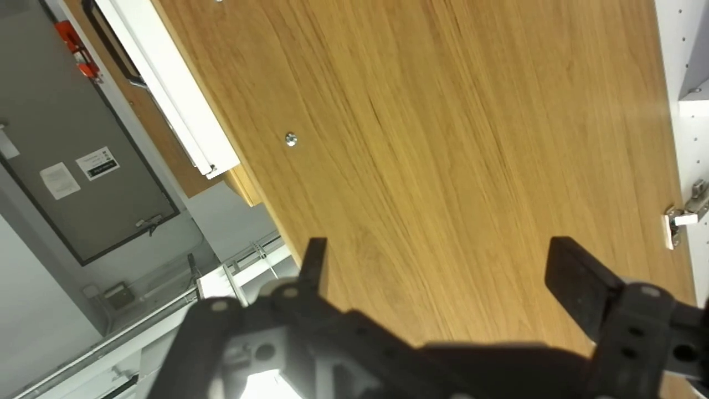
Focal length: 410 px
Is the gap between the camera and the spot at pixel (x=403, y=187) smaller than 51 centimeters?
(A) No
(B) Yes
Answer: B
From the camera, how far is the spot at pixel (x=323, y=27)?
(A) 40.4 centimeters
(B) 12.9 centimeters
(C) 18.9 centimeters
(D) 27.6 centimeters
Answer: D
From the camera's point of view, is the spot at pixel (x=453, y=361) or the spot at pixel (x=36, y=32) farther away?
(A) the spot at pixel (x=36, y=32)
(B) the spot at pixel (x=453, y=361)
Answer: A
